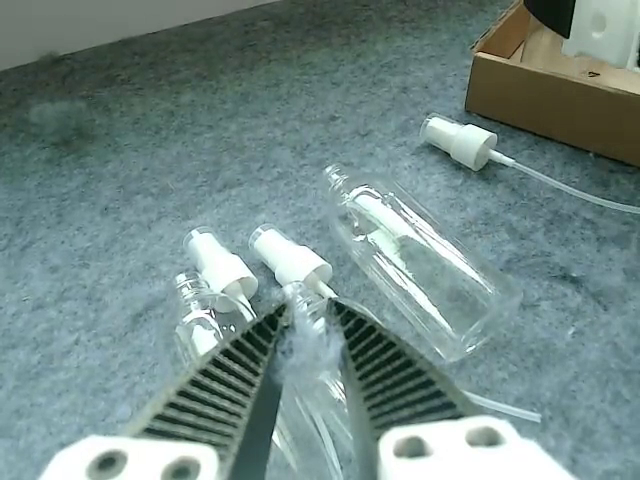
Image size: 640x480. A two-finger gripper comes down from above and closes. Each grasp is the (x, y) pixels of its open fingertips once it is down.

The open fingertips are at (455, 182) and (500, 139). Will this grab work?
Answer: Yes

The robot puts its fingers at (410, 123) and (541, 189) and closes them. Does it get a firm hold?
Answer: Yes

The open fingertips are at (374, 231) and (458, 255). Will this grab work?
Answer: No

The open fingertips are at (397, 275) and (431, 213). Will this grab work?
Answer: Yes

